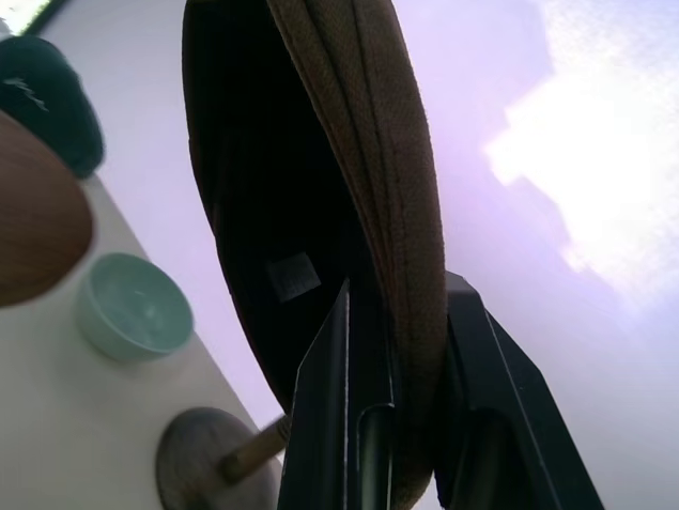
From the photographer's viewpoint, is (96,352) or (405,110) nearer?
(405,110)

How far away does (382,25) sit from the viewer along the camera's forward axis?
63 mm

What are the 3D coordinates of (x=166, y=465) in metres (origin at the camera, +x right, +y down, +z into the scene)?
(-0.152, 0.185, 0.366)

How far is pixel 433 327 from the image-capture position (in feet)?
0.214

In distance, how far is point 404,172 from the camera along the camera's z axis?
0.063 m

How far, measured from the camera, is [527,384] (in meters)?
0.061

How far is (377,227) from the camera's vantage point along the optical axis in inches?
2.55

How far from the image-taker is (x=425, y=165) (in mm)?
64

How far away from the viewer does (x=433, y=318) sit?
6.5cm

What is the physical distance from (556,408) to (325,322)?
0.036m

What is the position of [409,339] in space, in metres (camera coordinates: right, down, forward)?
(0.011, 0.013, 0.065)

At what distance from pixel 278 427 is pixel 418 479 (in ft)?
1.130

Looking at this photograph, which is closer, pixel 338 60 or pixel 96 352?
pixel 338 60

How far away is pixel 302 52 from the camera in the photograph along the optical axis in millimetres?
65

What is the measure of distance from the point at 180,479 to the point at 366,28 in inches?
15.94

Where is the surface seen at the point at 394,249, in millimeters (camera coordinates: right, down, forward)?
(8, -1, 63)

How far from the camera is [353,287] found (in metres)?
0.074

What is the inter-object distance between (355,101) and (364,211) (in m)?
0.017
